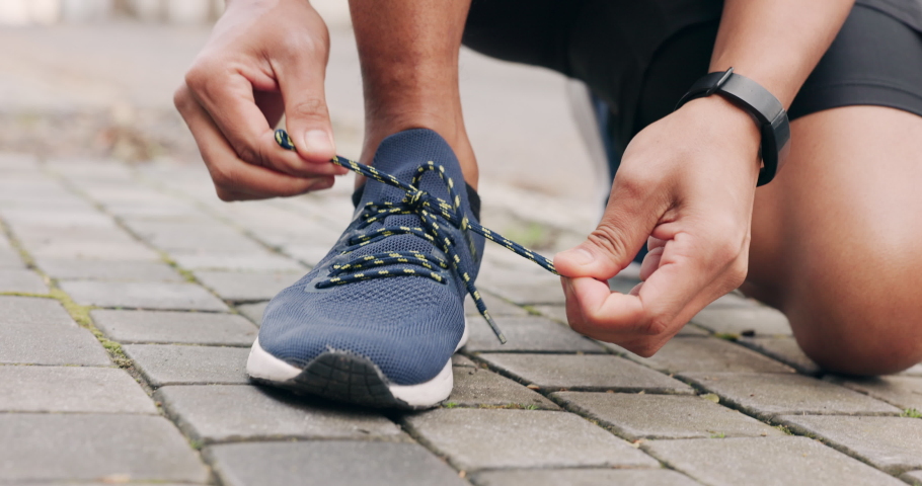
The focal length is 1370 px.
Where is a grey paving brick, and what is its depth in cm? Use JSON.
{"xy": [522, 440], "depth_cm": 67.7}
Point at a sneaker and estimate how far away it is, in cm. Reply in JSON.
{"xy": [382, 288], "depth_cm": 74.6}
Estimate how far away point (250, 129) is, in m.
0.760
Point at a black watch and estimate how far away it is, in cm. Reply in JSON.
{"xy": [756, 109], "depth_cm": 75.8}
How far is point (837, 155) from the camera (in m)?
0.878
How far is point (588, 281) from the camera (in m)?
0.708
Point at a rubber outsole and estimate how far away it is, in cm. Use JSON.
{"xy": [350, 379], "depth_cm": 67.0}
